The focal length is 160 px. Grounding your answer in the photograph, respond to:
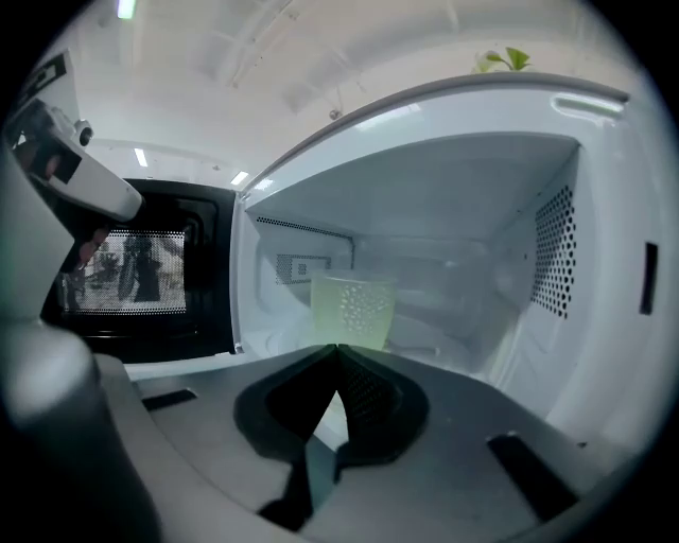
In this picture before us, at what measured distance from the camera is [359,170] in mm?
87

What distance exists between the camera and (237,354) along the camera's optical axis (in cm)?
20.9

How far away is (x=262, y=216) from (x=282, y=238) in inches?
2.10

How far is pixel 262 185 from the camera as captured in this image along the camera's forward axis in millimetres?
153

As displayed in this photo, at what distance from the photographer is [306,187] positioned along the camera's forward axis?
118mm

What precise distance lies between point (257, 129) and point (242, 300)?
10.321ft

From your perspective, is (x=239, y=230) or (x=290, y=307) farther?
(x=290, y=307)

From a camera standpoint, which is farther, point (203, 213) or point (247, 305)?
point (247, 305)

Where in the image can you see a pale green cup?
[353,309]

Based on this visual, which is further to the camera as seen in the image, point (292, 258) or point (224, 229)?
point (292, 258)

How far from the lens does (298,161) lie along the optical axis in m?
0.108

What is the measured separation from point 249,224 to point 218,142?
2832 mm

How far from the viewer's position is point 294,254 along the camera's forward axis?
29.1 cm

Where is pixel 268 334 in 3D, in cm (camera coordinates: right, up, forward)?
(-11.8, -11.1, 24.2)

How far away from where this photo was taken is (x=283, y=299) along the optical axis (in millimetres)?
275

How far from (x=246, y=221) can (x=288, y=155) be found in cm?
11.6

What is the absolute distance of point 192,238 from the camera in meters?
0.160

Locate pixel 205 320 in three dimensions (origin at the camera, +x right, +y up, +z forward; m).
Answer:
(-0.191, -0.075, 0.182)
